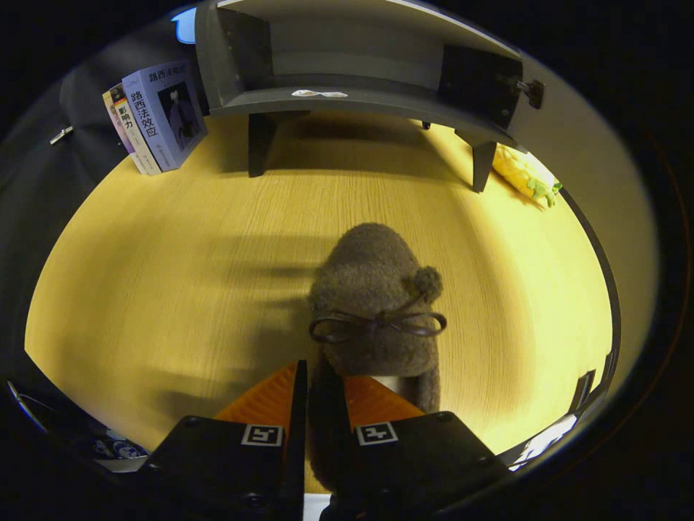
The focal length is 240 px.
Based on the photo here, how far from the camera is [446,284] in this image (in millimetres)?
220

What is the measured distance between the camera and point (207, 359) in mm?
155

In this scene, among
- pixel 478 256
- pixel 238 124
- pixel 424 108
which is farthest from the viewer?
pixel 238 124

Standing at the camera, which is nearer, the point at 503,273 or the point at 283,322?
the point at 283,322

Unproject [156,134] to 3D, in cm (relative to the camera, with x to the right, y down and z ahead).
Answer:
(-27.2, -22.6, 21.6)

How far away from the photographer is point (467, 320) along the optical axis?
0.203 metres

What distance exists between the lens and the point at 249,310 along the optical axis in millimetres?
184

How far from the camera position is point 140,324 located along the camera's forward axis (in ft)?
0.511

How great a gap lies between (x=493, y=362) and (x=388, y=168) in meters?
0.294

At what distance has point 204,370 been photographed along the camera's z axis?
0.492 feet

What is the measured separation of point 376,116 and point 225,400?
22.27 inches

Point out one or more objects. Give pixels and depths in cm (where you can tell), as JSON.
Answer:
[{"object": "wooden table", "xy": [172, 239], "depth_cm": 20.7}, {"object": "toy corn", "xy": [525, 174]}, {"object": "fuzzy brown shoe", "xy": [375, 303]}, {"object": "open shoe cabinet", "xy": [352, 80]}]

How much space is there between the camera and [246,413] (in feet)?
0.246

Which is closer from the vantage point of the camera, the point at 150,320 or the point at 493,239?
the point at 150,320

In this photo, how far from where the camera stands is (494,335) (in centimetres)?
19.8

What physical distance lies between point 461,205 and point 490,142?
11.3 centimetres

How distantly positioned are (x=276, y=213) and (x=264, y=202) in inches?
0.92

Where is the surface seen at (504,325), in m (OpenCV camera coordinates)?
(0.174, 0.076, 0.205)
